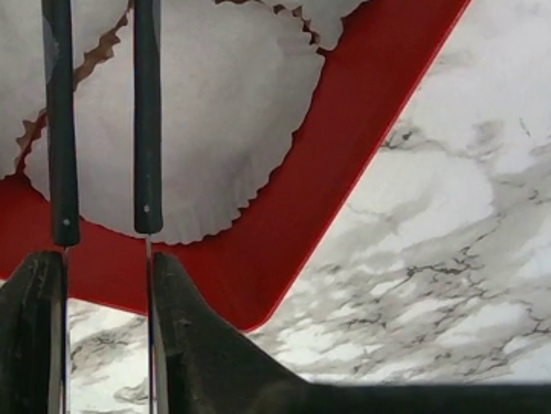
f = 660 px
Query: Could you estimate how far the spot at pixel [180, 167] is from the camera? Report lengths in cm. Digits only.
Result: 22.8
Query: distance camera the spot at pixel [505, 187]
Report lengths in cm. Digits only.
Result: 29.4
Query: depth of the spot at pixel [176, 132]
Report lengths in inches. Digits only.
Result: 8.7
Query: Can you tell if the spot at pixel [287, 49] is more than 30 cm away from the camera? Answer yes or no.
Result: no
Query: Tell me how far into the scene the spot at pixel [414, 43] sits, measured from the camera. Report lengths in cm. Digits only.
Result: 17.7
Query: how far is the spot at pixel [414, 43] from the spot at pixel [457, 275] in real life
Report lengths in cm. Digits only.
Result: 15.8
